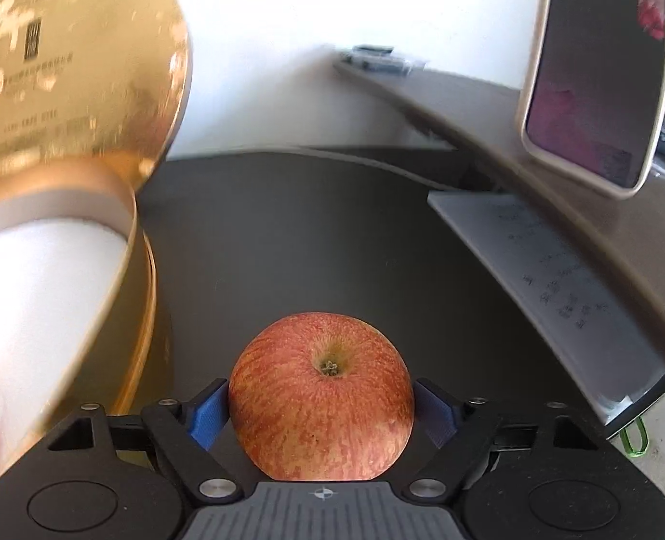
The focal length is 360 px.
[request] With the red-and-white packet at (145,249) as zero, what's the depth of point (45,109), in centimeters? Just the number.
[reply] not in the image
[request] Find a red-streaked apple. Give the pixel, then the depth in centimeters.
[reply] (321,393), 10.3 centimetres
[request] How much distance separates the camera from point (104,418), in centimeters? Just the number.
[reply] 7.3
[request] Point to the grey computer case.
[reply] not in view
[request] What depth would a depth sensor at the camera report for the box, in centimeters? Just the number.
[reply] 26.1
